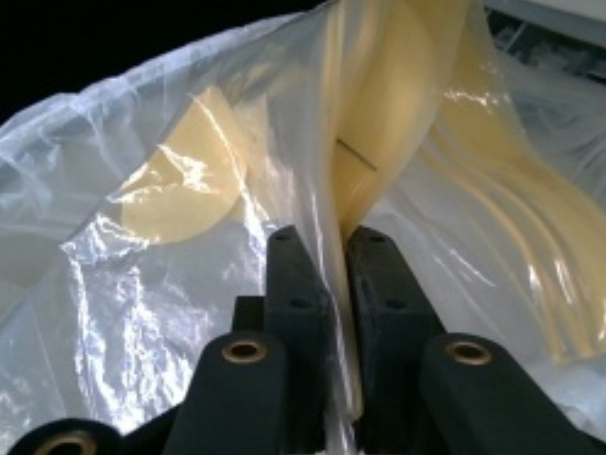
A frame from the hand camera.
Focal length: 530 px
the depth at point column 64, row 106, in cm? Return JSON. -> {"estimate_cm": 19.6}
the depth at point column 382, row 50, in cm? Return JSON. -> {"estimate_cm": 14.9}
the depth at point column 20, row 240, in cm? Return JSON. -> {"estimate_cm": 17.5}
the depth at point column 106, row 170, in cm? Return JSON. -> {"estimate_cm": 19.8}
